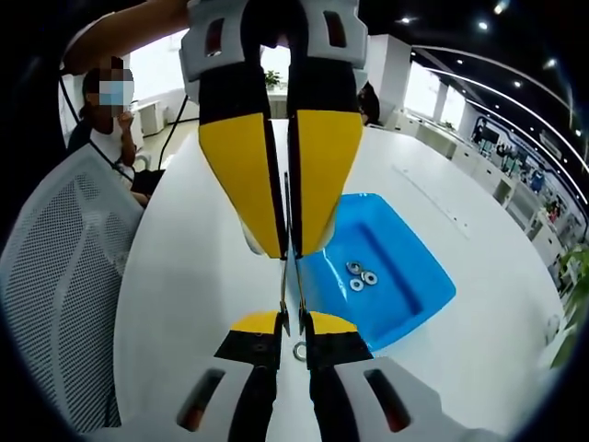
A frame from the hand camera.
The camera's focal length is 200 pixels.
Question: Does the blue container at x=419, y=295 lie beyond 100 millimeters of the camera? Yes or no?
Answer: Yes

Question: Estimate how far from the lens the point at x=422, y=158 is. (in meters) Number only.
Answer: 0.619

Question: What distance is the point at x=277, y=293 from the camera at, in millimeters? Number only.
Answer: 184

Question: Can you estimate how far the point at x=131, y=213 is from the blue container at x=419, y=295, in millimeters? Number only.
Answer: 415

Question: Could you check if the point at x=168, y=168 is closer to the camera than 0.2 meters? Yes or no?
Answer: No

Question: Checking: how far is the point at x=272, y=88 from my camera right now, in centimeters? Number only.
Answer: 238.4

